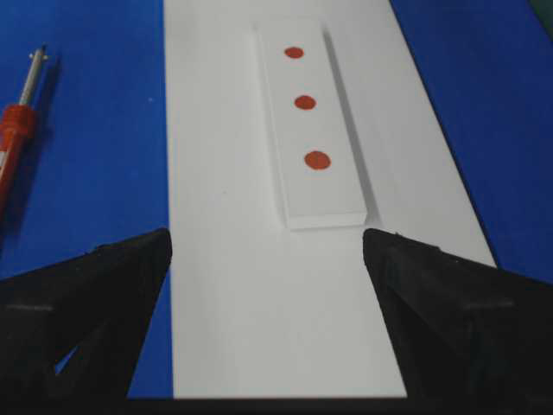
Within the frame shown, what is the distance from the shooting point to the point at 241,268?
1.237ft

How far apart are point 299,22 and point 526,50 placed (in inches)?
8.64

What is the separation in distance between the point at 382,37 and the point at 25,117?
32.2cm

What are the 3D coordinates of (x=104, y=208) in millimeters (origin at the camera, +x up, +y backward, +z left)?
(5, -400, 120)

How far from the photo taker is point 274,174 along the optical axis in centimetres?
42.5

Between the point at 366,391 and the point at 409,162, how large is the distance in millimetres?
187

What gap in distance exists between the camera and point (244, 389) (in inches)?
13.02

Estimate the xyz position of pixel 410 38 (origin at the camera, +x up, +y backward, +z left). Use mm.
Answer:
(168, -534, -131)

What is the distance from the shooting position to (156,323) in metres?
0.350

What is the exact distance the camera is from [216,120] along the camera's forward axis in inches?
17.91

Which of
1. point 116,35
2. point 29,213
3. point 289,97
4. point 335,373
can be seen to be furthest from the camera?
point 116,35

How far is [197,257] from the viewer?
380 mm

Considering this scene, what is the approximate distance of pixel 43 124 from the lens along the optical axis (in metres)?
0.445

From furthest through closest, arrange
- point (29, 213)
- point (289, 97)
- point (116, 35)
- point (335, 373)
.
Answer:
1. point (116, 35)
2. point (289, 97)
3. point (29, 213)
4. point (335, 373)

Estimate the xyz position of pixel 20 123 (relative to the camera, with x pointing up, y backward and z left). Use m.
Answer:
(0.069, -0.419, 0.189)

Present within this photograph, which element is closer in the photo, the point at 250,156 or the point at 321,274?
the point at 321,274

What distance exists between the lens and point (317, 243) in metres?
0.392

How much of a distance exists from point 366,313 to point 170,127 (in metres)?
0.213

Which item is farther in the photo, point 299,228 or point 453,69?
point 453,69

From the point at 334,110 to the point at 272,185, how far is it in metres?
0.083

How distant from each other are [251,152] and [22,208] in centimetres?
17.1

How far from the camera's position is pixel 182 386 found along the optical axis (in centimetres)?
32.9

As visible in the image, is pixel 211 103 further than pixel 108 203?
Yes
